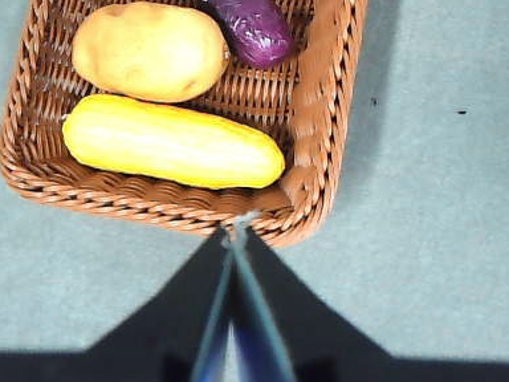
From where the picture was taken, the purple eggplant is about 34.4 cm away.
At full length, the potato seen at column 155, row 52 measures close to 9.1 cm.
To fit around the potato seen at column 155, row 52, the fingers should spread 5.4 cm.
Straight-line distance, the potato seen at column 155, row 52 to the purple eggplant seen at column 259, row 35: 6.0 cm.
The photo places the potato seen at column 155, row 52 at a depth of 33.0 cm.
